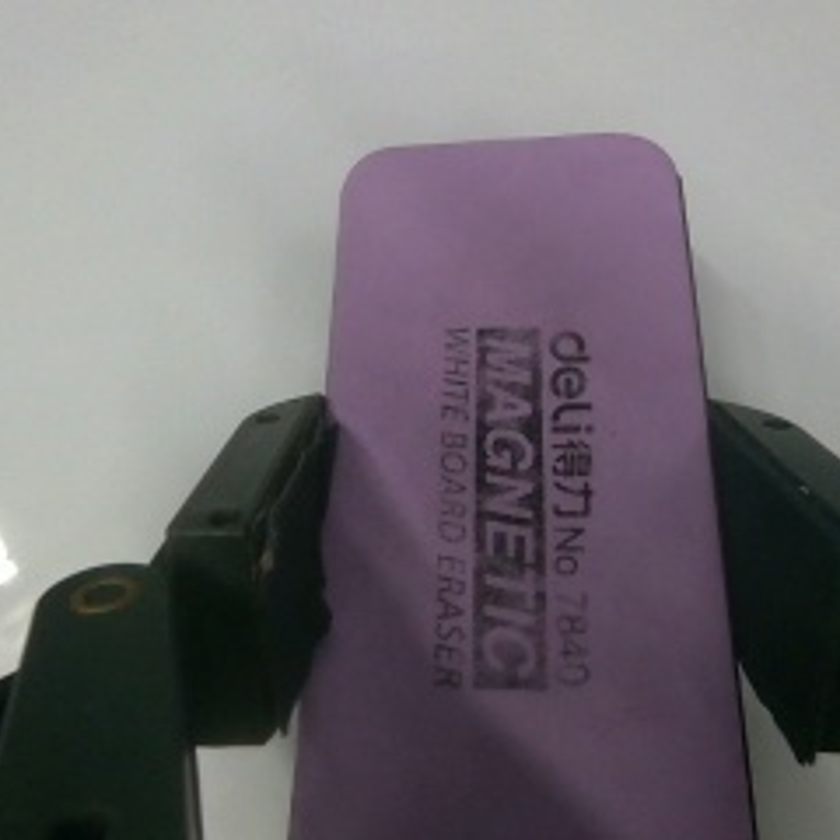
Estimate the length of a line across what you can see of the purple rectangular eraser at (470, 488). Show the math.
Physical size ≈ 4.1 cm
Opposite edges: (334, 488), (712, 488)
Apparent size = 712 - 334 = 378 px
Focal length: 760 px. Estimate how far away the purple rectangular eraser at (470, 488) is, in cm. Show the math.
Depth = focal length × physical size / apparent size = 760 × 4.1 / 378 = 8.2 cm
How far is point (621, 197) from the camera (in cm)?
9.4
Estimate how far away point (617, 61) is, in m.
0.158
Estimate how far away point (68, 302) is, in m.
0.143
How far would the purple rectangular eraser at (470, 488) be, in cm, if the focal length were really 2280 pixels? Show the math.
Depth = focal length × physical size / apparent size = 2280 × 4.1 / 378 = 24.7 cm
